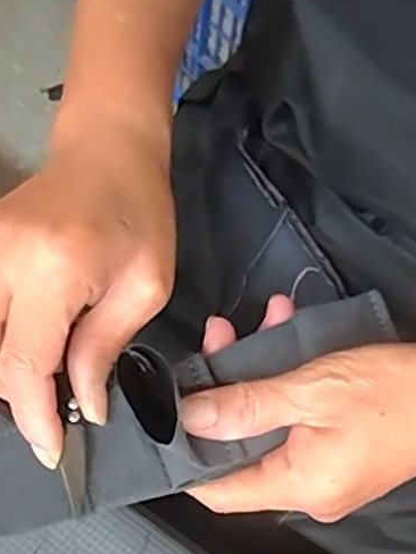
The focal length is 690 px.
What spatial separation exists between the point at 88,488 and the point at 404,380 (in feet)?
0.384

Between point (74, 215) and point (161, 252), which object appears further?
point (161, 252)

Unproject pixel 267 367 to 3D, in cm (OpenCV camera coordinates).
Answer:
(2.3, 3.6, 26.9)

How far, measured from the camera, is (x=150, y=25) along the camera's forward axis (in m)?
0.303

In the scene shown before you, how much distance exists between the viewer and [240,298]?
1.251 feet

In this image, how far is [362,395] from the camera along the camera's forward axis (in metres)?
0.233

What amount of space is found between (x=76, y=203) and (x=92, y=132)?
0.048 m

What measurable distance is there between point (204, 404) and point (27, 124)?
1221 millimetres

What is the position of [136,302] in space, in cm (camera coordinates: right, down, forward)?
(-2.5, 1.0, 24.6)

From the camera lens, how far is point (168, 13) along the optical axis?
318 millimetres

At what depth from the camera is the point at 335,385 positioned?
9.34 inches

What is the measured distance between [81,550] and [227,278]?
6.59 inches

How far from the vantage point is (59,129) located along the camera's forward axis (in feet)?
0.940

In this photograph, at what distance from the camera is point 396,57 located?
0.254 m

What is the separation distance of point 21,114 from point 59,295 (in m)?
1.247

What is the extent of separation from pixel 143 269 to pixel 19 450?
0.083 metres

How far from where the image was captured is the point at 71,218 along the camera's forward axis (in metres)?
0.227

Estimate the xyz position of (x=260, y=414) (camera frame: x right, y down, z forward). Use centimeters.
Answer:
(1.9, 4.9, 24.1)

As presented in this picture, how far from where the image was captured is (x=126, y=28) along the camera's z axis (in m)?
0.294
